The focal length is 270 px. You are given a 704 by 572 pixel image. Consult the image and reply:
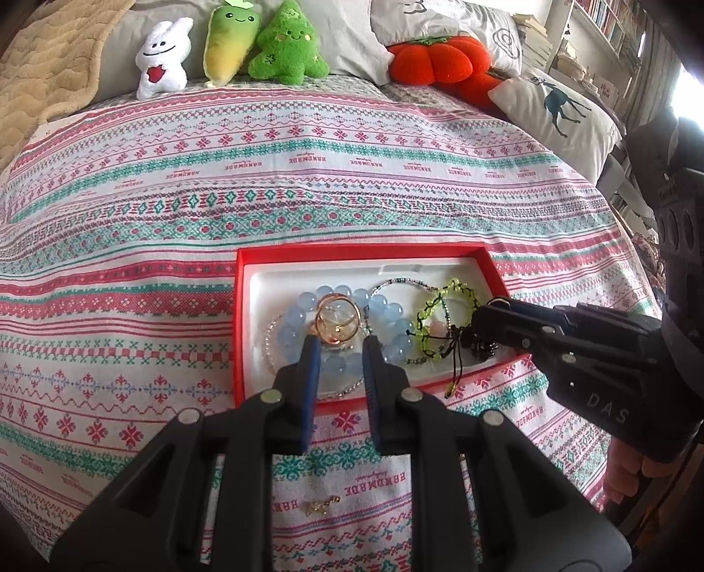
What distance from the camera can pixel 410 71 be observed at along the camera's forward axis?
1.836ft

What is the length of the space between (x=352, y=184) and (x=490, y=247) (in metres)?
0.167

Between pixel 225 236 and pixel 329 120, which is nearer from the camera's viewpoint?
pixel 225 236

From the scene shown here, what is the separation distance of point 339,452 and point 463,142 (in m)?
0.453

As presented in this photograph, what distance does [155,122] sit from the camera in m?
0.256

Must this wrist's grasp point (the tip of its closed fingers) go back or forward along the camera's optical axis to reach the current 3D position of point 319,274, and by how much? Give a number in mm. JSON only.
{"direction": "forward", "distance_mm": 40}

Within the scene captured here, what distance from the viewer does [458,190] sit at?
328 mm

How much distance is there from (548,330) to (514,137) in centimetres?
42.6

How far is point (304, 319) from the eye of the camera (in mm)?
149

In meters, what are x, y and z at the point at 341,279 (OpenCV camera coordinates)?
(0.001, 0.001, 0.173)

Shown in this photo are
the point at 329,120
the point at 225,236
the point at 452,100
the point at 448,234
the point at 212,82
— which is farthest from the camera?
the point at 452,100

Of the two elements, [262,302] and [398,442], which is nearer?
[398,442]

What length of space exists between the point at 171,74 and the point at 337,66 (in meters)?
0.389

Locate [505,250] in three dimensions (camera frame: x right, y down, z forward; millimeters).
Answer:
(188, -32, 267)

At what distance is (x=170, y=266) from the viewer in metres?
0.180

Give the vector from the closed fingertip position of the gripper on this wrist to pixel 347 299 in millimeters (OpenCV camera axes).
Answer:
(4, -23, 13)

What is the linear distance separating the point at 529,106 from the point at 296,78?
61.5 cm

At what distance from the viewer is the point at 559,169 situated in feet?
1.104

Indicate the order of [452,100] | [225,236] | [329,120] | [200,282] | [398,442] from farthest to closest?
[452,100], [329,120], [225,236], [200,282], [398,442]

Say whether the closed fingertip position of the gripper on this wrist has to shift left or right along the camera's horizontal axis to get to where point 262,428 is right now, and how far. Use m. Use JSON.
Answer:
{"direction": "left", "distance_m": 0.022}

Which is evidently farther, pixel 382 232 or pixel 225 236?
pixel 382 232

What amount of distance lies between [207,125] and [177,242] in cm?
18.9

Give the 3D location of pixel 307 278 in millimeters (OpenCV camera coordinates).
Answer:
(-20, 0, 168)

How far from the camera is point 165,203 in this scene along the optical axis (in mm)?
208

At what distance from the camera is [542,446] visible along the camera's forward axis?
15.5 cm

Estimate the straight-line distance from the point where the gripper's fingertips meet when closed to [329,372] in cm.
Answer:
1.5

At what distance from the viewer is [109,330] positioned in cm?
13.9
